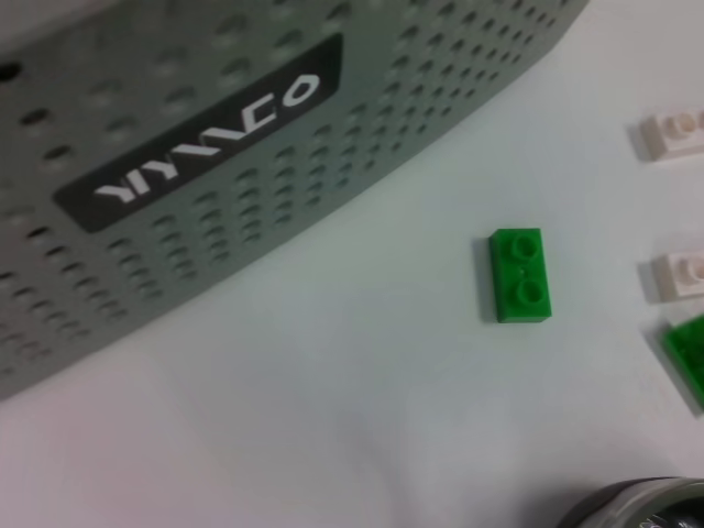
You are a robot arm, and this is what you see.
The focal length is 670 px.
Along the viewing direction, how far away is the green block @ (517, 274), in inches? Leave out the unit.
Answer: 9
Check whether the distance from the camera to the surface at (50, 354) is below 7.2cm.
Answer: no
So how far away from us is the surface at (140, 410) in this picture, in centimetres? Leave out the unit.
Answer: 22
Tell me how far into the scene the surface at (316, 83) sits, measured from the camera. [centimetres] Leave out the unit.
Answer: 13
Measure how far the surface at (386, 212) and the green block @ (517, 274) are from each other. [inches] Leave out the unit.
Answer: 2
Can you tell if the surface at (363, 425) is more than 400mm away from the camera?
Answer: no
